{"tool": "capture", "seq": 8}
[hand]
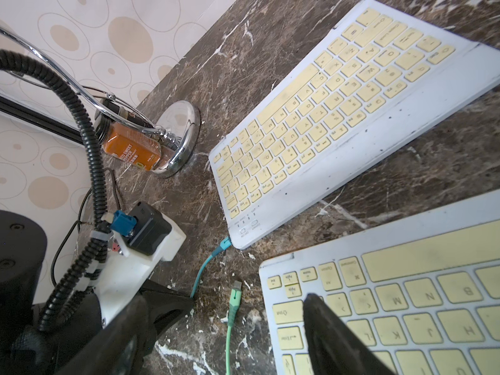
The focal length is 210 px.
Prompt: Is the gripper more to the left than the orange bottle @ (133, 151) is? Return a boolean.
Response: false

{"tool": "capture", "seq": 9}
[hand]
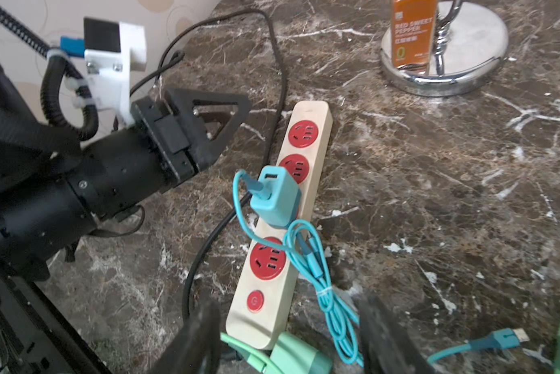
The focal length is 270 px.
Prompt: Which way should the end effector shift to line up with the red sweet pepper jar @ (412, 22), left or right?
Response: Right, as far as I can tell.

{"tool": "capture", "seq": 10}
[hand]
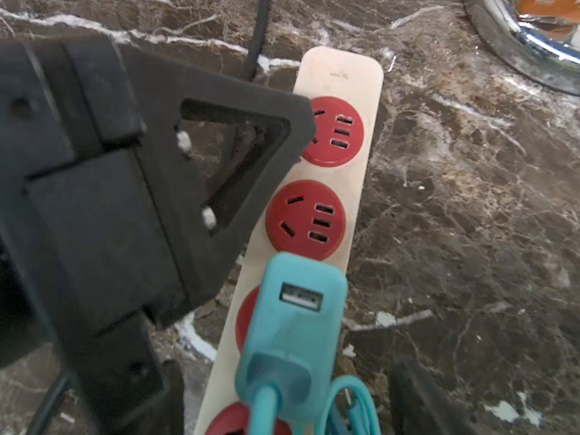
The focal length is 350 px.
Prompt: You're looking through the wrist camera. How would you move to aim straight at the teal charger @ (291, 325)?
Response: Needs 0.001m to the right and 0.009m up to point at the teal charger @ (291, 325).

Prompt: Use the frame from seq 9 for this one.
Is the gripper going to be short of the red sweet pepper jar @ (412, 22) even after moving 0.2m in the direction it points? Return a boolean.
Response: true

